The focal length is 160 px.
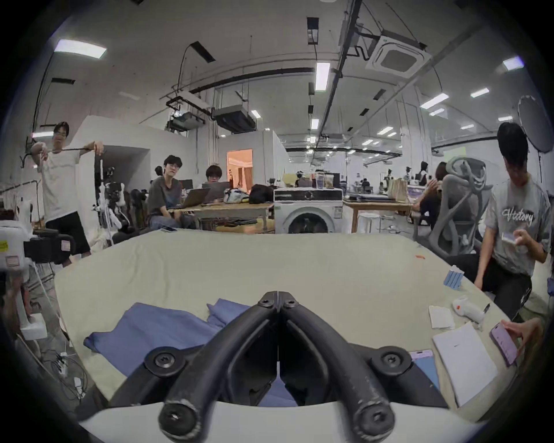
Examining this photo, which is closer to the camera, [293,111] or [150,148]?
[150,148]

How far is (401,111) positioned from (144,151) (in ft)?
30.217

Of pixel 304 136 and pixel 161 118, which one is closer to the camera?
pixel 161 118

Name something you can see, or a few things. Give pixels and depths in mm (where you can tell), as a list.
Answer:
- phone (507, 341)
- shirt (155, 329): 272 mm

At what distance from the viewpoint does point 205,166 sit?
5.676 meters

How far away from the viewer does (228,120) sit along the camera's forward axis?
4.726 meters

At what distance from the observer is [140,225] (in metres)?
3.675

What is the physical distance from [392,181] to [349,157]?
698.2 cm

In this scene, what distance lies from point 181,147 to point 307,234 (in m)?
6.094

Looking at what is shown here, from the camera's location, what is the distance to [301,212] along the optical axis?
4.481 ft

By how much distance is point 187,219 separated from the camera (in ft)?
5.355

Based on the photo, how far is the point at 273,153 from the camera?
19.684 ft

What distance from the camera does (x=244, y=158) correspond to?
6246 millimetres

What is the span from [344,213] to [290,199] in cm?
49.1

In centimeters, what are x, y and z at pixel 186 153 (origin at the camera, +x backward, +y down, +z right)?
(-525.9, -257.4, -340.3)

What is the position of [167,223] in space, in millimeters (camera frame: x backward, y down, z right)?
(-1427, 20, -1113)

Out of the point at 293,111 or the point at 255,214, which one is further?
the point at 293,111

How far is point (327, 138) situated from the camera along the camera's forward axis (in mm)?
7387
